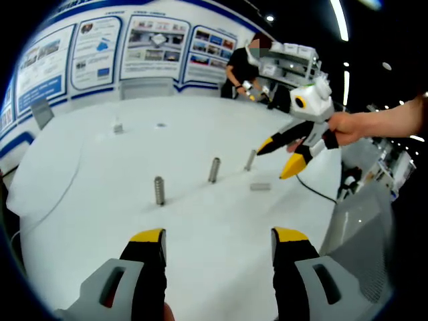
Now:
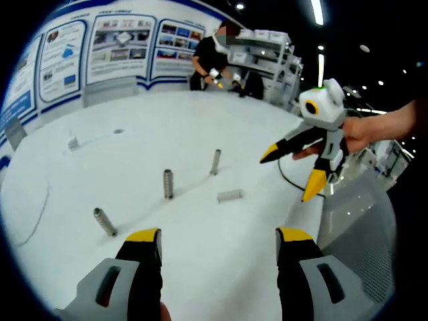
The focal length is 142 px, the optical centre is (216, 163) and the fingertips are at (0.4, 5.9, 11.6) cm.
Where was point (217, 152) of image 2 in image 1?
[253, 152]
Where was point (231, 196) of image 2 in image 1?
[261, 188]
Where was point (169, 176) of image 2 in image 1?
[217, 163]
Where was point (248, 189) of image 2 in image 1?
[274, 185]
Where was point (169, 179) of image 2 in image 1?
[216, 165]
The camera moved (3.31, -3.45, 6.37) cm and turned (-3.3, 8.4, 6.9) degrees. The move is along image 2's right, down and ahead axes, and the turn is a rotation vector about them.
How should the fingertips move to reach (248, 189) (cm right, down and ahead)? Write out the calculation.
Match in image 1: (274, 185)
Lens distortion: small
Without the rotation = (274, 185) rotated by (3.3, -8.4, -6.9) degrees = (252, 170)
Disparity in y = 170 - 189 = -19 px
Pixels from centre = 170 - 163 = 7 px
Depth = (focal length * move down - pixels from centre * move ahead) / disparity = (142 * (-3.45) - 7 * 6.37) / (-19) = (-489.9 - 44.59) / (-19) = -534.49 / (-19) = 28.1 cm
Right of the camera ≈ 6.5 cm
Down from the camera ≈ 5.3 cm
Offset = (right, down, depth) - fingertips = (6.5, 5.3, 28.1) - (0.4, 5.9, 11.6) = (6.1, -0.6, 16.5) cm
Would the fingertips close on that exact spot? no
